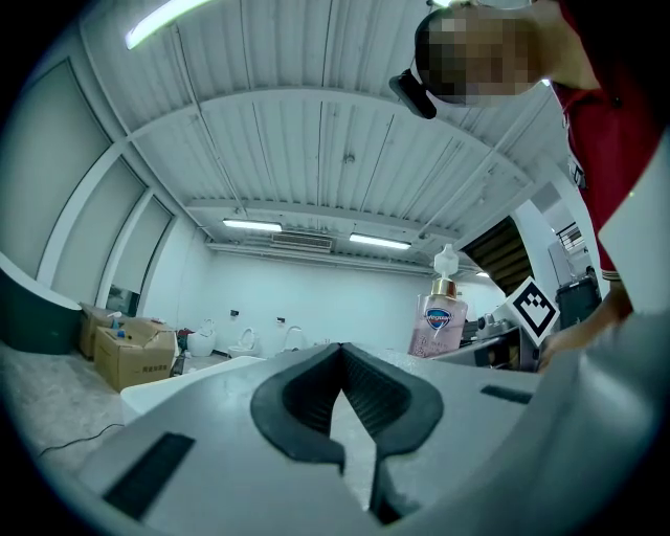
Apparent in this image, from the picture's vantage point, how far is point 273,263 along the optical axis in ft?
12.936

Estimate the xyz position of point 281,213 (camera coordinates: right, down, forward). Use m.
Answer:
(-0.965, -0.936, 2.582)

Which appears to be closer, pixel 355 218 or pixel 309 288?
pixel 355 218

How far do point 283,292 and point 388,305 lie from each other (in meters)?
2.675

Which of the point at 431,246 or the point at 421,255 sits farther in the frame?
the point at 421,255

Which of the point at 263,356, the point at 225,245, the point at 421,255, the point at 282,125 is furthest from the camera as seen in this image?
the point at 421,255

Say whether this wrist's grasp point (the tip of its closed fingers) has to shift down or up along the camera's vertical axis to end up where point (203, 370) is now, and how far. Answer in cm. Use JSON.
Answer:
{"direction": "down", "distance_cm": 71.9}

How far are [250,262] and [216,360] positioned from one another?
2486mm

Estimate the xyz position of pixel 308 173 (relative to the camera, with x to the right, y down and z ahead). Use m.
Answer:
(-0.411, -1.353, 2.070)

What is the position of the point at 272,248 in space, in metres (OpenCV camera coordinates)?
(-1.533, -0.438, 3.619)

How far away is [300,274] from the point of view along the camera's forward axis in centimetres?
391.7

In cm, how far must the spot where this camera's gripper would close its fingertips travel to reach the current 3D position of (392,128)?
214.2

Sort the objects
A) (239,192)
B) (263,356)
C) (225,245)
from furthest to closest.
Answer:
1. (225,245)
2. (263,356)
3. (239,192)

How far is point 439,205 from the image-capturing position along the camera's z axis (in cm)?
235.9

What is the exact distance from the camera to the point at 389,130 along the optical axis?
1.412m

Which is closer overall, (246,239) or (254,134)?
(254,134)

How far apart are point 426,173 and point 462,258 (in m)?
2.993

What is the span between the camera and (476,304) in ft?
13.512

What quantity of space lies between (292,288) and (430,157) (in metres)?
3.692

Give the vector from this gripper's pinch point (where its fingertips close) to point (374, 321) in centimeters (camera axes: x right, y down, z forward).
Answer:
(91.2, 130.2, 360.3)

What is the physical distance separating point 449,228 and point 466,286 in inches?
108.92

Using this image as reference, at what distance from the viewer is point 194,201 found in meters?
2.466

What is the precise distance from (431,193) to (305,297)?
11.005ft

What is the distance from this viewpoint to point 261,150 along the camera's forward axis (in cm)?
170.2

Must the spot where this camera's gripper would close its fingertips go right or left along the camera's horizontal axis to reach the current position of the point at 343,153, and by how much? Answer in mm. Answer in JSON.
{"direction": "right", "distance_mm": 82}

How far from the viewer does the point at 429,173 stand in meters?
1.841

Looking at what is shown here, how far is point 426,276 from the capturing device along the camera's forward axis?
4.321 meters
